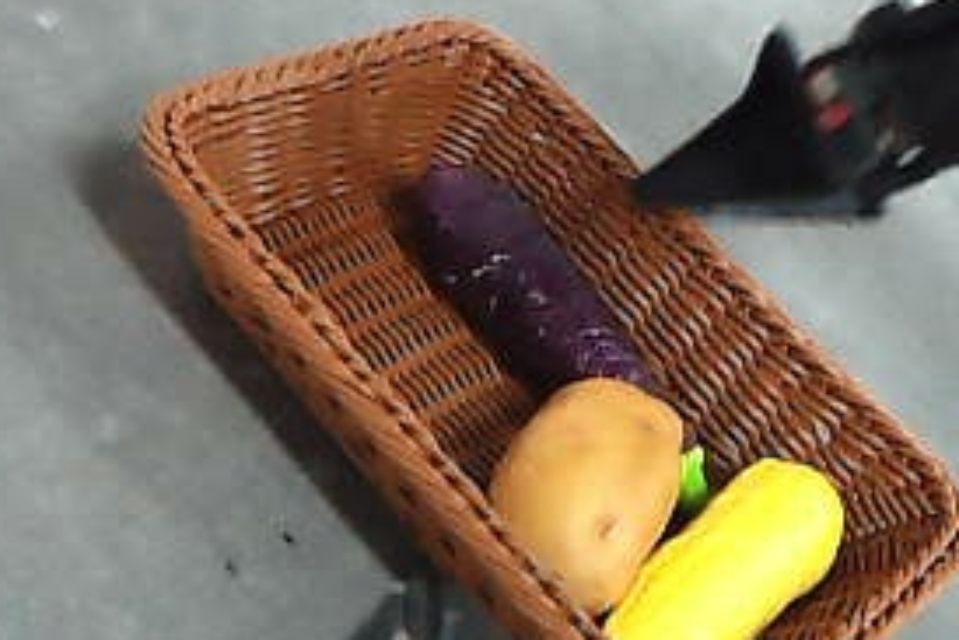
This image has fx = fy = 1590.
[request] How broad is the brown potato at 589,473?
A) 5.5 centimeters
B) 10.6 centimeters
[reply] A
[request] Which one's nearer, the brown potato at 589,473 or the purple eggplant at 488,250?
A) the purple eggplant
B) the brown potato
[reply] B
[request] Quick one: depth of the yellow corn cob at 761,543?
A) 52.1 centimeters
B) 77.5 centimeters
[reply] A
